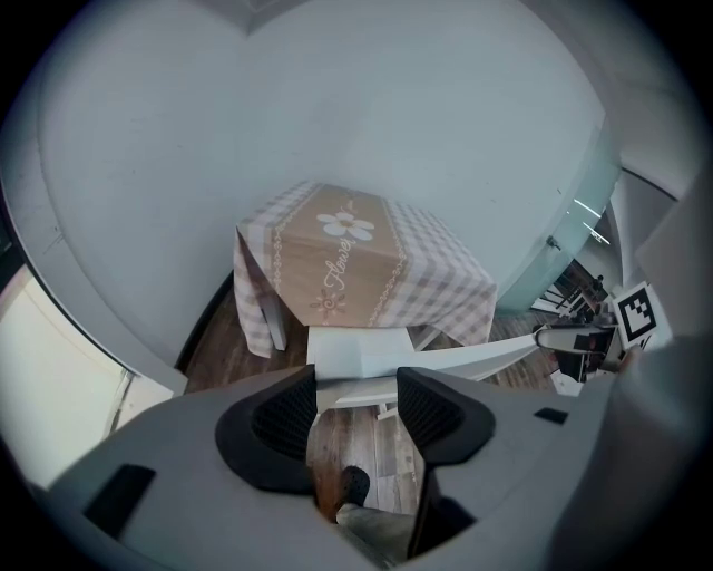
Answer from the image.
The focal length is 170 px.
- depth from camera for the surface at (378, 270)
Measure in inches.
= 17.4
- I'd like the distance from the camera to the surface at (441, 154). Measure in inches.
= 29.2
- depth from camera for the surface at (349, 380)
Measure in inches.
= 3.5
- please estimate depth for the surface at (472, 167)
Measure in inches.
= 30.4
- I want to know how far the surface at (289, 184) is from the camera. Measure in inches.
= 33.2
- What's the length of the vector from the surface at (475, 265) to the surface at (289, 184) in inches?
= 39.8
- distance from camera to the surface at (475, 265) in inches?
= 20.9
- Depth to the surface at (220, 207), please. Measure in inches.
= 30.8
